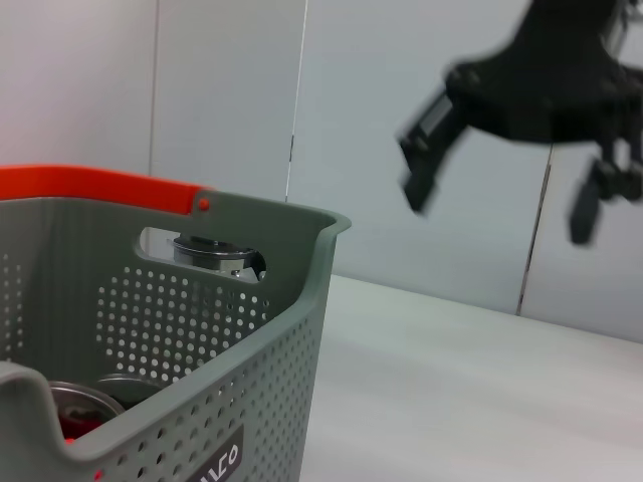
| which farther the surface at 67,190 or the surface at 402,285 | The surface at 402,285 |
| the surface at 501,196 depth from viewpoint | 84.2 cm |
| the surface at 37,110 camera distance | 49.5 cm |
| depth of the surface at 198,240 | 59.7 cm |
| distant one of the surface at 167,186, the surface at 113,450 | The surface at 167,186 |
| line length the surface at 402,285 to the surface at 37,110 | 57.7 cm |
